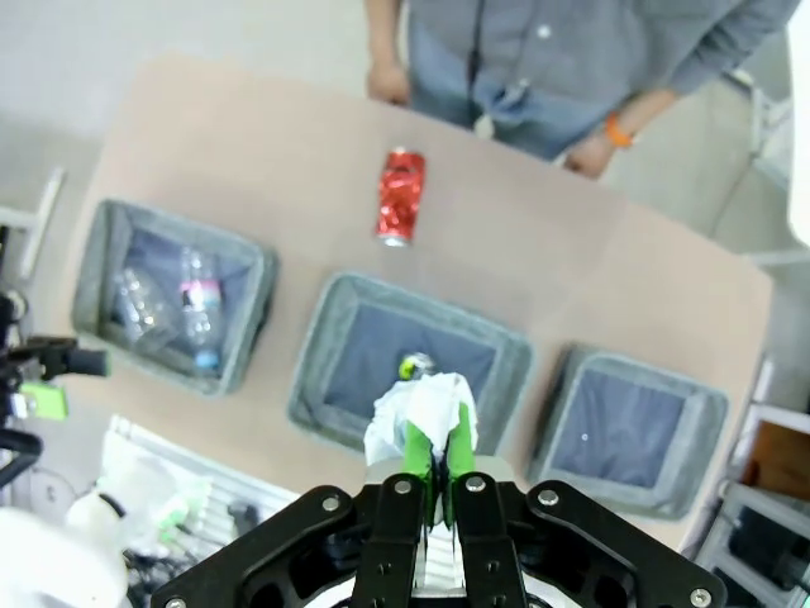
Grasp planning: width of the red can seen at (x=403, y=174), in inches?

2.3 in

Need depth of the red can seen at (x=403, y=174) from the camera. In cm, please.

61.1 cm

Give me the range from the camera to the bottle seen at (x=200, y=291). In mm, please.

601 mm

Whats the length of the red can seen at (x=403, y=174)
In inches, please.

5.3 in

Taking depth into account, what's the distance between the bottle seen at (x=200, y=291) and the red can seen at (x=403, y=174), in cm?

32.1 cm

